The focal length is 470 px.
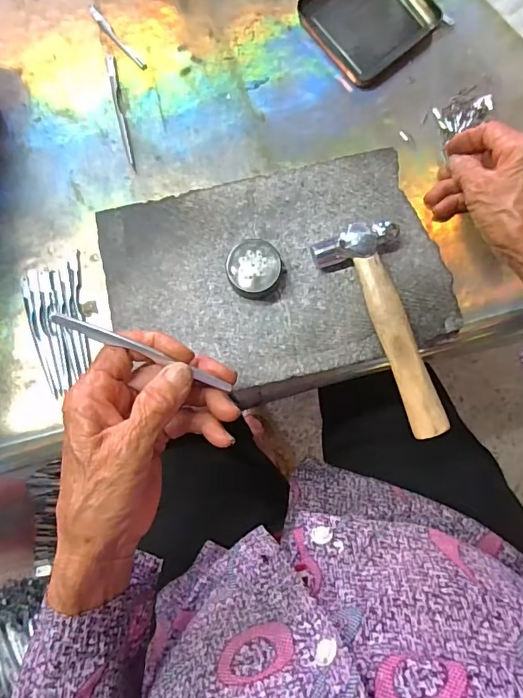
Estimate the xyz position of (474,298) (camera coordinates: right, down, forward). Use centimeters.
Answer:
(17.9, -4.3, 39.7)

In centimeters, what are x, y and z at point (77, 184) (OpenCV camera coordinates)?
(-16.3, -14.6, 41.7)

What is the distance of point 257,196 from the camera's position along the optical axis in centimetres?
35.1

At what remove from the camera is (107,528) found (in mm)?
228

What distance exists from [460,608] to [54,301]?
365 millimetres

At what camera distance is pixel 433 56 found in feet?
1.411

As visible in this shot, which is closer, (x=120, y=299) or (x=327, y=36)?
(x=120, y=299)

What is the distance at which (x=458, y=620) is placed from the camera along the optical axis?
240 mm

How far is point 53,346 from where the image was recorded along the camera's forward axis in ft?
1.318

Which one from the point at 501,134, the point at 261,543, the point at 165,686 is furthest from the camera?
the point at 501,134

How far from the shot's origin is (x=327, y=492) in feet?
1.281

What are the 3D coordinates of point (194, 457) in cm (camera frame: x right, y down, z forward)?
(-6.8, 10.9, 47.5)

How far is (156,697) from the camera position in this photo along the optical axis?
268 millimetres

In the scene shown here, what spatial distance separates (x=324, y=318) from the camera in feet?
1.110

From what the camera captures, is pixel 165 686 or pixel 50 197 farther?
pixel 50 197

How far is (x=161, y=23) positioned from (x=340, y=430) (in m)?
0.438

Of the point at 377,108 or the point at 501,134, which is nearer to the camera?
the point at 501,134

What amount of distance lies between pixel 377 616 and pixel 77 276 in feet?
1.110

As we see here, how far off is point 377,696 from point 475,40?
1.677ft

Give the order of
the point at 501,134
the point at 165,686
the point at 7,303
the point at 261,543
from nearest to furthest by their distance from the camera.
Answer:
the point at 165,686 < the point at 261,543 < the point at 501,134 < the point at 7,303

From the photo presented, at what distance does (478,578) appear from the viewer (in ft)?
0.869

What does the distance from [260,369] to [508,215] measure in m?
0.207

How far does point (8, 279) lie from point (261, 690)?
1.180 ft
